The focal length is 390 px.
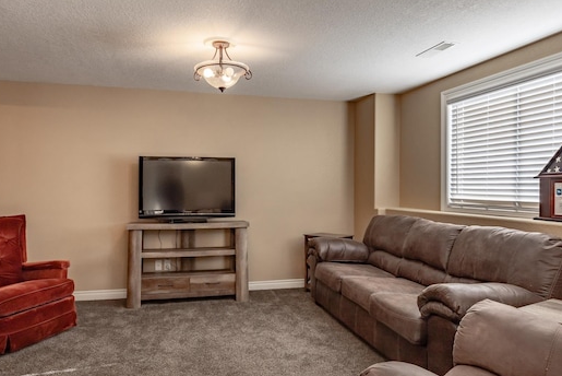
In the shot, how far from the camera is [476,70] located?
380cm

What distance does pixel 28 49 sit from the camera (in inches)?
127

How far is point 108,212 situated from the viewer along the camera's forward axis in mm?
4443

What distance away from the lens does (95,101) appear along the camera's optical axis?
4418 millimetres

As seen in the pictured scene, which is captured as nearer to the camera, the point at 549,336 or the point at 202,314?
the point at 549,336

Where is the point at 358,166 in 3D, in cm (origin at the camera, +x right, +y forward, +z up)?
(104, 524, 29)

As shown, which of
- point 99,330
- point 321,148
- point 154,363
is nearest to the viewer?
point 154,363

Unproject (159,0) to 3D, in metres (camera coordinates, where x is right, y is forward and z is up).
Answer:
(-0.77, 2.41, 1.19)

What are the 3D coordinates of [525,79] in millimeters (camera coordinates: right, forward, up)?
(2038, 3321, 907)

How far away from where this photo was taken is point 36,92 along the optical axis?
14.0ft

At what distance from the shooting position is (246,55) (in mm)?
3450

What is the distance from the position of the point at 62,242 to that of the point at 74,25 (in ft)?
8.45

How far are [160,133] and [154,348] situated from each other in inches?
100

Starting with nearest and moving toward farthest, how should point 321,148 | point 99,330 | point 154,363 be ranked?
1. point 154,363
2. point 99,330
3. point 321,148

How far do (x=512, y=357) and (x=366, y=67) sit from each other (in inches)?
116

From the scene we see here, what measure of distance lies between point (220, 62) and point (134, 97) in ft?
6.54

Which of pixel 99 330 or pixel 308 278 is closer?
pixel 99 330

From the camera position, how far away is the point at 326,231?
524 centimetres

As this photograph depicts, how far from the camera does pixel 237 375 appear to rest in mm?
2621

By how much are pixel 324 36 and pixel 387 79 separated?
1458 millimetres

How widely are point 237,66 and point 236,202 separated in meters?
2.15

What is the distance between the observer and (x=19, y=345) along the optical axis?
9.63 feet

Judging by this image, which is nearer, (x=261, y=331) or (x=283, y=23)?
(x=283, y=23)
